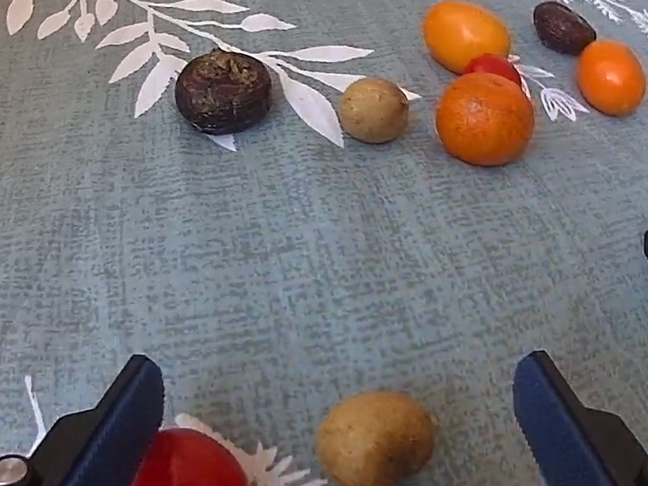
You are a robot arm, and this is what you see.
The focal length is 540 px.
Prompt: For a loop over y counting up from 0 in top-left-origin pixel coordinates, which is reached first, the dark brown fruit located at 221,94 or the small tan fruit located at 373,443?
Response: the dark brown fruit

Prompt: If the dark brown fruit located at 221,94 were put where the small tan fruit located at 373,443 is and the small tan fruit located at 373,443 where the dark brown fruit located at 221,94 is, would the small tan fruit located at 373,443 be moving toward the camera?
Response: no

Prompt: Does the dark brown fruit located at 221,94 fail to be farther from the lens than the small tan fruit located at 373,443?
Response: no

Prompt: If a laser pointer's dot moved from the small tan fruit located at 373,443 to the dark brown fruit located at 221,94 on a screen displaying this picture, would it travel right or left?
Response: left

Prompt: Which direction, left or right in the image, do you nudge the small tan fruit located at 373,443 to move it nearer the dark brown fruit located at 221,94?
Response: left

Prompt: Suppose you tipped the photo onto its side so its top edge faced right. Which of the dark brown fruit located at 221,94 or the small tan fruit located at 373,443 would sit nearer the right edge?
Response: the dark brown fruit

